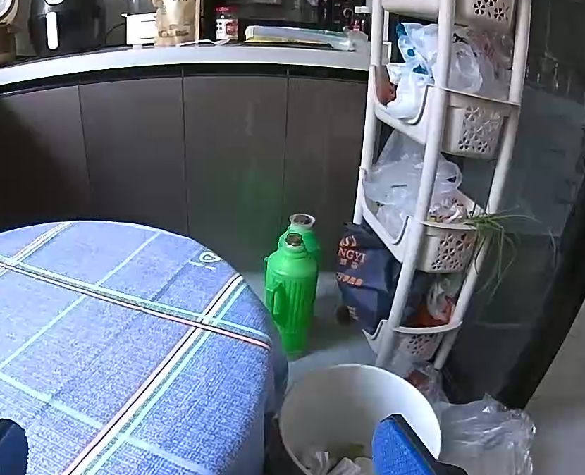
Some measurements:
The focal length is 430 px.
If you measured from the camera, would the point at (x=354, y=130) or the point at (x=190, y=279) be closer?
The point at (x=190, y=279)
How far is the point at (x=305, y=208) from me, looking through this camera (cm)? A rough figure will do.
140 cm
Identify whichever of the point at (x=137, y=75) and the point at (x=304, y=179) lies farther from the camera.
The point at (x=304, y=179)
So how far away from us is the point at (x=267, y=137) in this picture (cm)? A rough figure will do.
127 cm
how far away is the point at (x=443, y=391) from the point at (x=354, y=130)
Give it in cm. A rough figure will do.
80 cm
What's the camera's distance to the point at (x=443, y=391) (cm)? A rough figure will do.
112 cm
